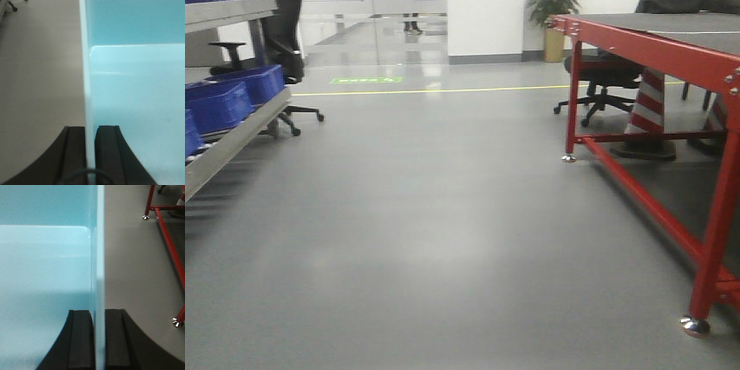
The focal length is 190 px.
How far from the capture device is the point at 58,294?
0.692 feet

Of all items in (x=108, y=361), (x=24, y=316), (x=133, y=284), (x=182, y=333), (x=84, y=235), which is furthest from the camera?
(x=133, y=284)

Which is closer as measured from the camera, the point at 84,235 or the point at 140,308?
the point at 84,235

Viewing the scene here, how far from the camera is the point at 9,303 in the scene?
20.5 cm

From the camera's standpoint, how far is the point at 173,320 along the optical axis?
130.1cm

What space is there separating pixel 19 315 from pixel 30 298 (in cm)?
2.0

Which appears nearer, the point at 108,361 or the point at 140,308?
the point at 108,361

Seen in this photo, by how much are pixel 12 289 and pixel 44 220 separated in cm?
9.3

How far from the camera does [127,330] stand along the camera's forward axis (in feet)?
0.287

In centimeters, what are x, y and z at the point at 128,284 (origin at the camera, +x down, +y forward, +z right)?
(5.4, 152.4, 29.2)

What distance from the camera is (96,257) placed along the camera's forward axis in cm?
10.2

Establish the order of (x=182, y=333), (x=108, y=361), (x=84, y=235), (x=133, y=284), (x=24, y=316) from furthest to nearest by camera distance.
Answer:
1. (x=133, y=284)
2. (x=182, y=333)
3. (x=84, y=235)
4. (x=24, y=316)
5. (x=108, y=361)

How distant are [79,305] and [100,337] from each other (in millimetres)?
129

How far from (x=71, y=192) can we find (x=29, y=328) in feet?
0.514

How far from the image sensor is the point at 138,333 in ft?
0.282

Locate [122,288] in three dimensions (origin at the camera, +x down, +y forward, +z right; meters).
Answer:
(0.090, 1.506, 0.240)

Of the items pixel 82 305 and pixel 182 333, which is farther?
pixel 182 333

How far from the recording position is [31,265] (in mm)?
223

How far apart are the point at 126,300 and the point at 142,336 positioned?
1376mm

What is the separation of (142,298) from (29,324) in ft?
4.294

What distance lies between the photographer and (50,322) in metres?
0.199

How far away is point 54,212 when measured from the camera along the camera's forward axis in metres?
0.233

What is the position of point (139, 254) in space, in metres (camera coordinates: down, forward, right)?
(-0.214, 1.729, 0.432)
